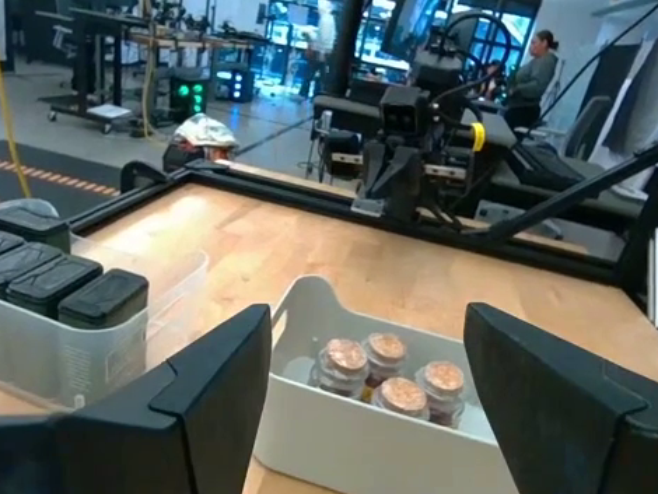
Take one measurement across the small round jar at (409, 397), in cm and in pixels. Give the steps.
Real span ≈ 3.3 cm
Edges: (378, 388), (427, 403)
Apparent span = √((427 - 378)² + (403 - 388)²) = 51 px
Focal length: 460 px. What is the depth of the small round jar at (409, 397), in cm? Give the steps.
Depth = focal length · real span / apparent span = 460 · 3.3 / 51 = 29.8 cm
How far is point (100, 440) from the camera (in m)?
0.04
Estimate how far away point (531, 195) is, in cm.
95.0
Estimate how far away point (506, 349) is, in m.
0.09
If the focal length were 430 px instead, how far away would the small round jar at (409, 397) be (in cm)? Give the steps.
Depth = focal length · real span / apparent span = 430 · 3.3 / 51 = 27.8 cm
